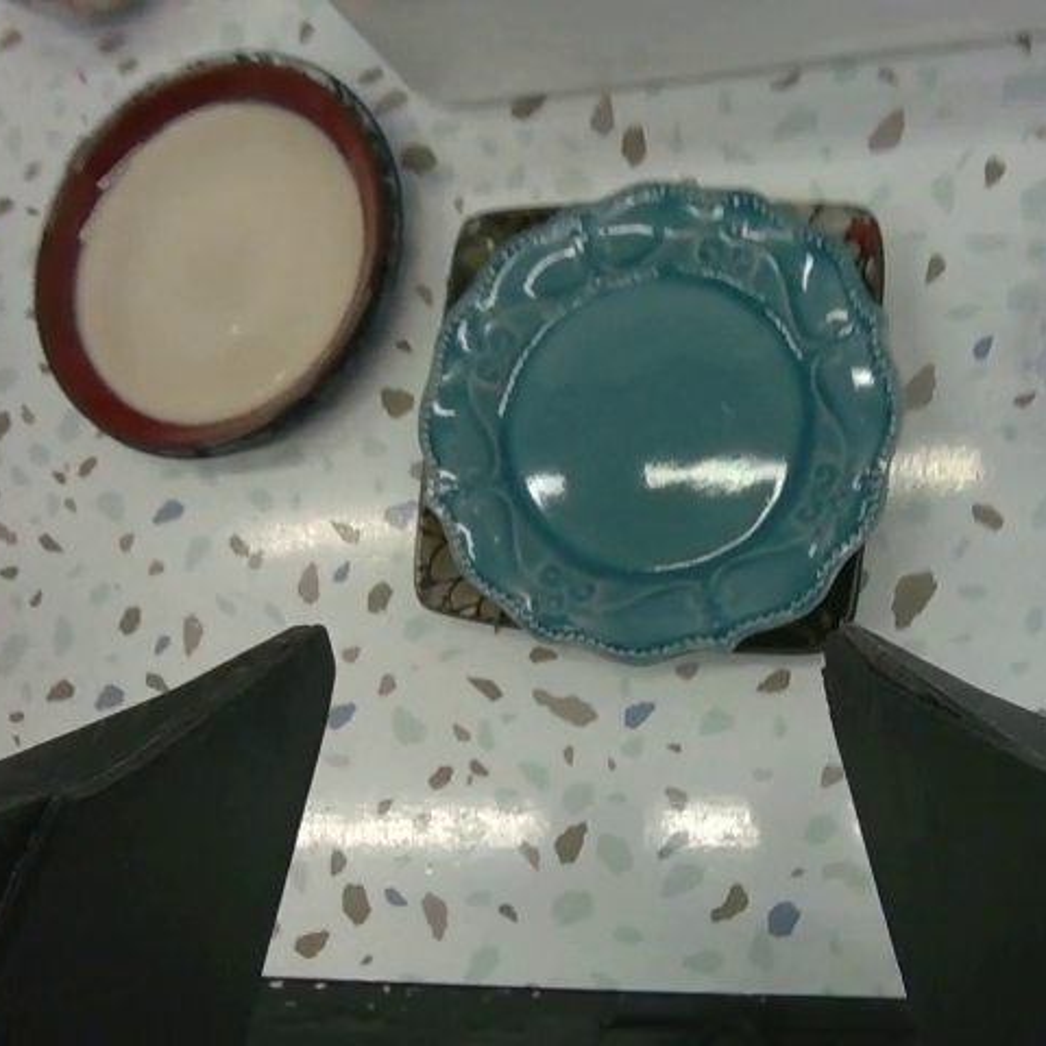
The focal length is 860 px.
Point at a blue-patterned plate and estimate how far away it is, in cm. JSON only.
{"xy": [659, 419], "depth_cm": 37.4}
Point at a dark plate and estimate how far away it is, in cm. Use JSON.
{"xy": [282, 81], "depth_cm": 42.7}
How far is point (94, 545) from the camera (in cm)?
46.2
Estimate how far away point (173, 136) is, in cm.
45.0
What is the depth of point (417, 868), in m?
0.399
